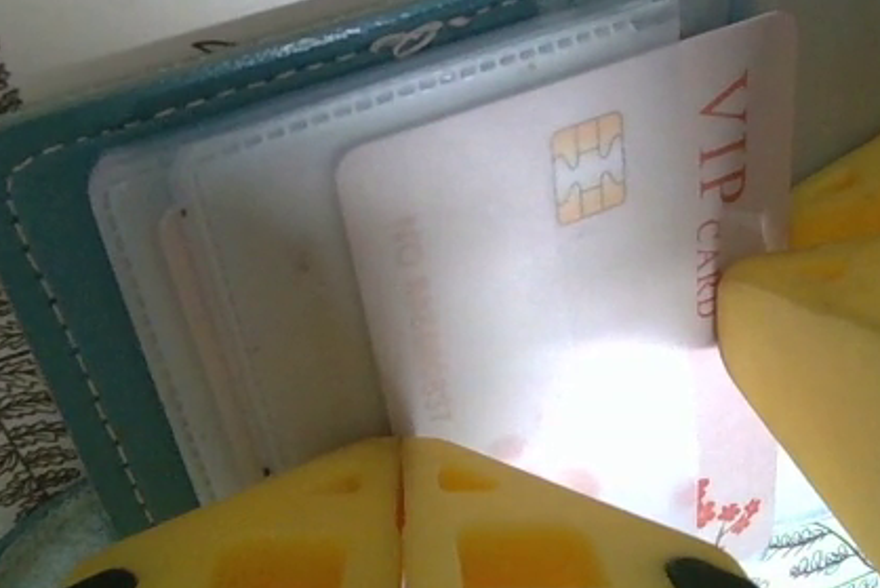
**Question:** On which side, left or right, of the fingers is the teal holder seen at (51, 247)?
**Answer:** left

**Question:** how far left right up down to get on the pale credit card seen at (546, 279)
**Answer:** right 1.6 centimetres, then up 2.2 centimetres

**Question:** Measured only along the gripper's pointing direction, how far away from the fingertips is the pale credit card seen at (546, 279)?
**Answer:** 0.7 centimetres

